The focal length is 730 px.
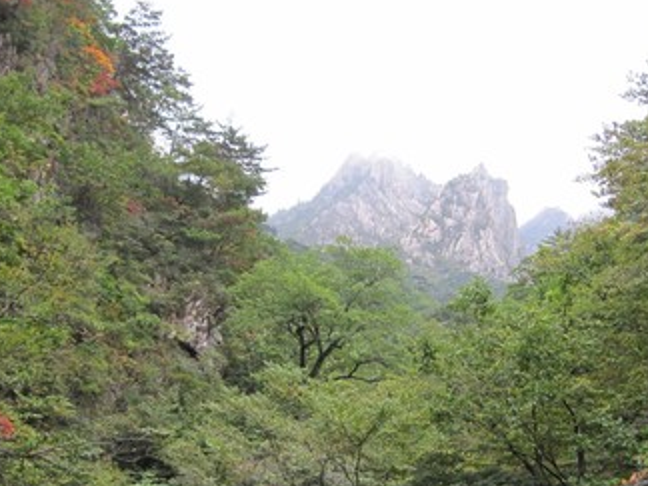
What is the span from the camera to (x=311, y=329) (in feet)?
91.5

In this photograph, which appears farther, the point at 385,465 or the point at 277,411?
the point at 277,411

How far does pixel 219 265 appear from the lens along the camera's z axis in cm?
3158

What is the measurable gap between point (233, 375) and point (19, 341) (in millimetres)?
21559

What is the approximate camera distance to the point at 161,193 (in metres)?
31.5

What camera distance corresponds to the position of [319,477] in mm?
17152

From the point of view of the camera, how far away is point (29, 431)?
8.25m

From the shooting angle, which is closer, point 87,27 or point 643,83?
point 643,83

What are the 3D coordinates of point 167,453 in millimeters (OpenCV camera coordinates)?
(-4353, 5849, 20144)

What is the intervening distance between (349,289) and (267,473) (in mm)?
11805

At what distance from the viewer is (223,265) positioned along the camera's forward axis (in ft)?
104

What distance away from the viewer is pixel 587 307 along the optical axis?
12651 millimetres

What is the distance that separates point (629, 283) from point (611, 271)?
3.93 feet

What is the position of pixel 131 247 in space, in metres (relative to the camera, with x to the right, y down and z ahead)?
(-7.24, 0.23, 28.36)

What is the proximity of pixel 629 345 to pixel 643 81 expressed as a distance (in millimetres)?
15283

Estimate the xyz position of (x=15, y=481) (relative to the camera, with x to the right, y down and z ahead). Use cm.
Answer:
(-345, 267, 820)

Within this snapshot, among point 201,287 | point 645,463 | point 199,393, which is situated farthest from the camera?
point 201,287

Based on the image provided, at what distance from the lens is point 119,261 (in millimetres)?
25972

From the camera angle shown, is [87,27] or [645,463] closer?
[645,463]

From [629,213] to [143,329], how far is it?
1724cm

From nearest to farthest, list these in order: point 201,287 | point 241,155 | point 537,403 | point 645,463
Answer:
point 645,463
point 537,403
point 201,287
point 241,155

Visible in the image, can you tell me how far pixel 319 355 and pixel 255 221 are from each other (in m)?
7.71

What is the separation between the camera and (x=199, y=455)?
778 inches
